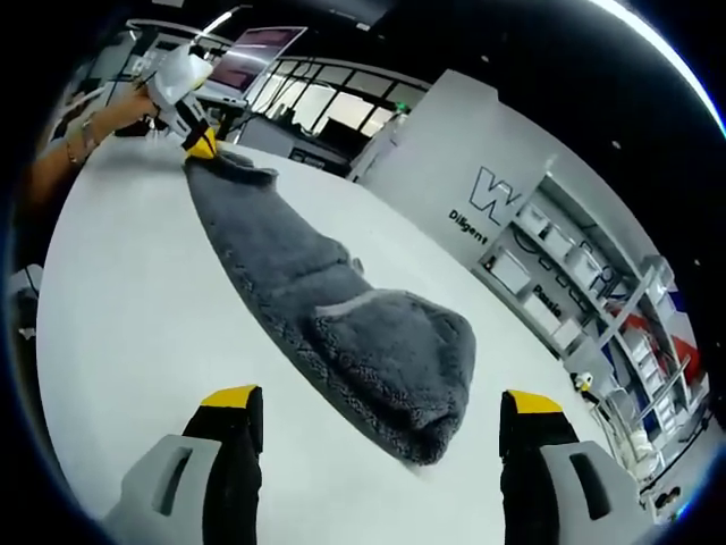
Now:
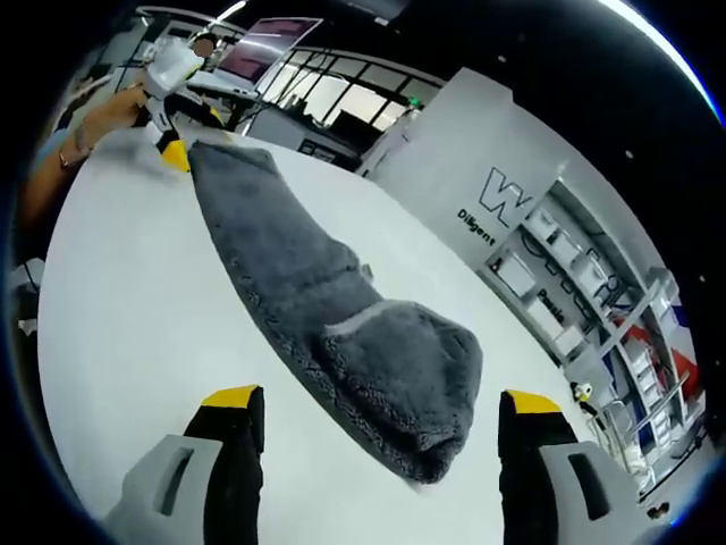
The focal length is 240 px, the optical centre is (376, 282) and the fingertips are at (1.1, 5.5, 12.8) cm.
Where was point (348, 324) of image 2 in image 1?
[338, 307]
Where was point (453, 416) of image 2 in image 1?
[447, 393]
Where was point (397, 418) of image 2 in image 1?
[389, 394]
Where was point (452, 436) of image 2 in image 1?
[447, 413]
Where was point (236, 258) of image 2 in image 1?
[230, 250]
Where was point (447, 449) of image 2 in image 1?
[443, 426]
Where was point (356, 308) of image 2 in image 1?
[347, 296]
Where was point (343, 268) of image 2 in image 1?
[333, 261]
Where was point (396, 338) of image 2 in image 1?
[388, 323]
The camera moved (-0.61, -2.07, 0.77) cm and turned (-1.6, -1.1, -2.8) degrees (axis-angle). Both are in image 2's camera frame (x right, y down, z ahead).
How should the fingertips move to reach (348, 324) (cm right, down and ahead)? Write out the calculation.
In image 1: (338, 307)
Lens distortion: small
Without the rotation = (338, 307) rotated by (1.6, 1.1, 2.8) degrees = (342, 298)
Shift in y = 298 - 324 = -26 px
Pixels from centre = 298 - 282 = 16 px
Depth = (focal length * move down - pixels from centre * move ahead) / shift = (240 * (-2.07) - 16 * 0.77) / (-26) = (-496.8 - 12.32) / (-26) = -509.12 / (-26) = 19.6 cm
Right of the camera = (x - centre x) * depth / focal length = (348 - 376) * 19.6 / 240 = -2.3 cm
Down from the camera = (y - centre y) * depth / focal length = (324 - 282) * 19.6 / 240 = 3.4 cm
Offset = (right, down, depth) - fingertips = (-2.3, 3.4, 19.6) - (1.1, 5.5, 12.8) = (-3.4, -2.1, 6.8) cm
Between the fingers? no
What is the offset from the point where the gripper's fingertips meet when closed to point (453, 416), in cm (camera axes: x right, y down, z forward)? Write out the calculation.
In image 1: (447, 393)
Lens distortion: too large to triangulate
Depth ~ 16.1 cm
Right of the camera ~ 6.0 cm
Down from the camera ~ 10.5 cm
Offset = (right, down, depth) - fingertips = (6.0, 10.5, 16.1) - (1.1, 5.5, 12.8) = (4.9, 5.0, 3.3) cm
Between the fingers? no
